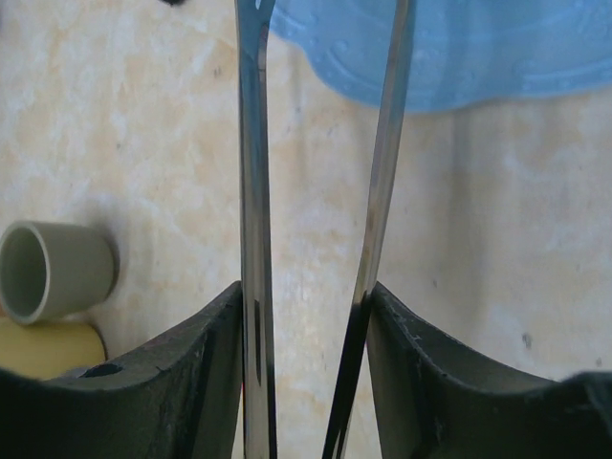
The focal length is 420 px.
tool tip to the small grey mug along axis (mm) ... 67
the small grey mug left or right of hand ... left
